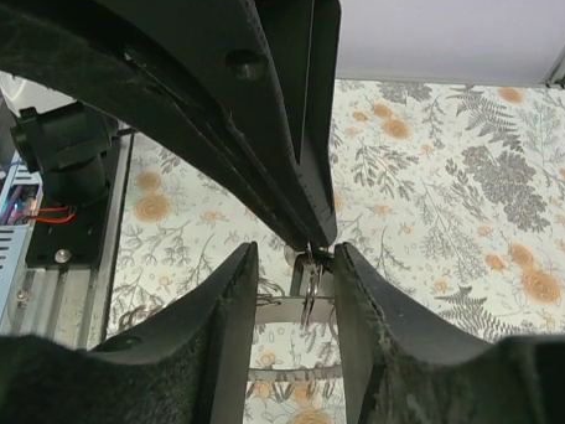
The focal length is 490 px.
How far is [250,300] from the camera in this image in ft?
0.418

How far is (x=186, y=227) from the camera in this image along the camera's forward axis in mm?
544

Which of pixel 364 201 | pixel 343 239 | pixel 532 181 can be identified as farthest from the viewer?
pixel 532 181

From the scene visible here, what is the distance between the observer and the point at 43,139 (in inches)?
16.75

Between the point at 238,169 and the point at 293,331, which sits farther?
the point at 293,331

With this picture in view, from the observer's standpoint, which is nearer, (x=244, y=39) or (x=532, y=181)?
(x=244, y=39)

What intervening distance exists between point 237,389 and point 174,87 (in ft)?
0.215

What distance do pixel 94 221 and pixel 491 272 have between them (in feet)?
1.460

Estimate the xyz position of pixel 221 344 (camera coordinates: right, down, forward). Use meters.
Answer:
(-0.010, 0.022, 0.084)

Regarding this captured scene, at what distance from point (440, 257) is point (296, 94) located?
1.537 ft

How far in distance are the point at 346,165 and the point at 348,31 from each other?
264mm

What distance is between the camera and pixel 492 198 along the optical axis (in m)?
0.621

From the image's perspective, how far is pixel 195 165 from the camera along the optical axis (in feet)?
0.417

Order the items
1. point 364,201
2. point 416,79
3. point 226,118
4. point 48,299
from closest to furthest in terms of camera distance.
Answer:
point 226,118 < point 48,299 < point 364,201 < point 416,79

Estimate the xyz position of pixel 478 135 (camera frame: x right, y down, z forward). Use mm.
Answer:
(288, -112, 697)

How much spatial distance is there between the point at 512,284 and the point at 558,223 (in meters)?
0.132

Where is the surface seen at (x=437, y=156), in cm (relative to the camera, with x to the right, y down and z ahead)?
(21.4, -7.6, 65.9)

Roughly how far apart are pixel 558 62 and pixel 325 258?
87.4 cm

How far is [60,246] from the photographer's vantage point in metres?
0.503

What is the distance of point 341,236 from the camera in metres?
0.559

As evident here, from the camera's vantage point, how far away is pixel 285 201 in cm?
13.8

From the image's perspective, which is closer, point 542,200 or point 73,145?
point 73,145

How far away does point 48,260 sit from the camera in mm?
491
